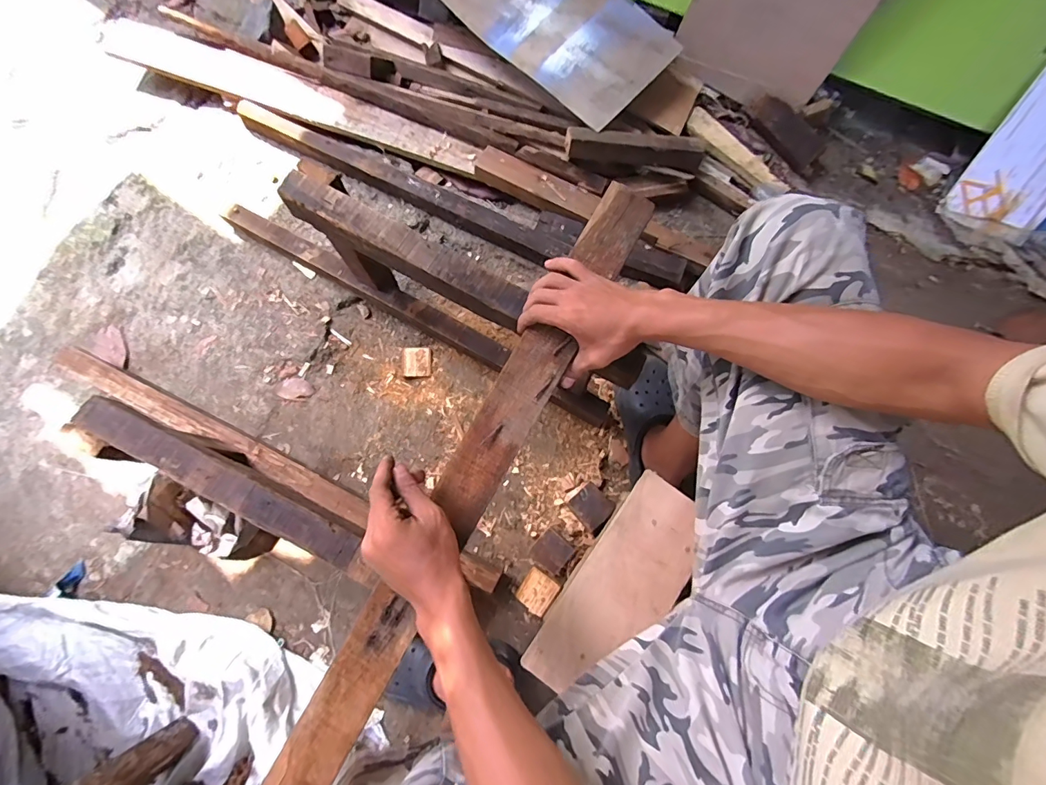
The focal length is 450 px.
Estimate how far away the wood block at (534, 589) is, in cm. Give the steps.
Edge pixels: (551, 577), (527, 611)
True size ≈ 7.3 cm
Size in the image = √((551 - 527)² + (611 - 577)²) = 42 px
Depth = focal length × true size / size in the image = 450 × 7.3 / 42 = 78.2 cm
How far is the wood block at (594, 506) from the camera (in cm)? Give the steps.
Edge pixels: (569, 493), (604, 526)
True size ≈ 8.4 cm
Size in the image = √((604 - 569)² + (526 - 493)²) = 48 px
Depth = focal length × true size / size in the image = 450 × 8.4 / 48 = 78.8 cm
